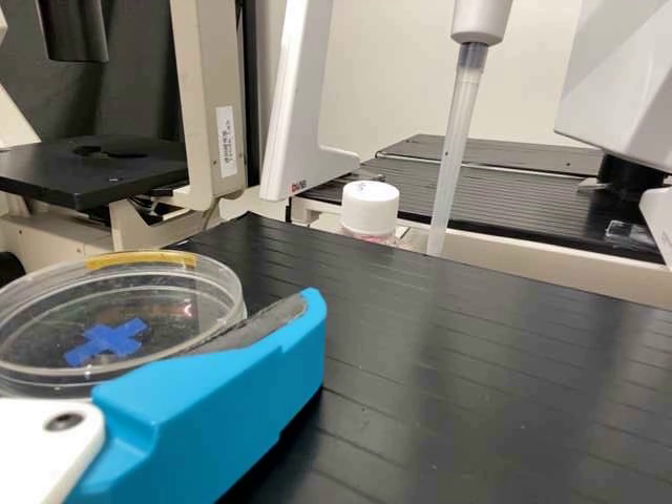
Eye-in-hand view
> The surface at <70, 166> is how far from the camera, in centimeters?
43.3
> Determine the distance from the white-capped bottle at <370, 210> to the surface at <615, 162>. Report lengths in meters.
0.361
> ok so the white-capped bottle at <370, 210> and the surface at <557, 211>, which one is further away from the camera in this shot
surface at <557, 211>
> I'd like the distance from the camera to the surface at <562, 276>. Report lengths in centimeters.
33.9
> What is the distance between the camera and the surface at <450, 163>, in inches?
12.7
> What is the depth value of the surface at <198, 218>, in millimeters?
492
